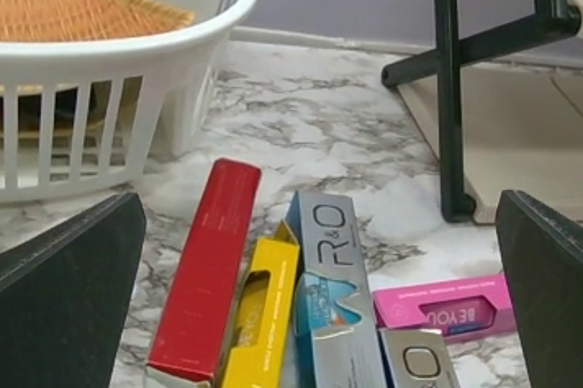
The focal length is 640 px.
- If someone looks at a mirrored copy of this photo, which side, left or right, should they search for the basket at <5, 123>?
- Right
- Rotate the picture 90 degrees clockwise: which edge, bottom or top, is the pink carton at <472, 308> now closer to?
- Bottom
